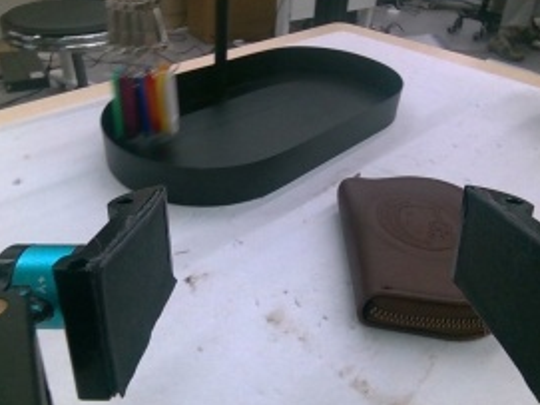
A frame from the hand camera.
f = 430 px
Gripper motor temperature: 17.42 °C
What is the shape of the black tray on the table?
An elongated oval with rounded ends
i need the depth for pixel <216, 118>
In centimeters, please. Just the number.
38.9
Could you figure out which of pixel <345, 300> and pixel <18, 84> is farther away?
pixel <18, 84>
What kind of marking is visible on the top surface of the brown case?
A round embossed emblem
Does pixel <489, 204> lie farther from the camera than pixel <26, 186>? Return a boolean.
false
Does pixel <18, 62> lie farther from the camera than the brown zip pouch at <411, 244>? Return a boolean.
true
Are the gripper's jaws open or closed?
Open
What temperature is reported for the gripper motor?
17.42 °C
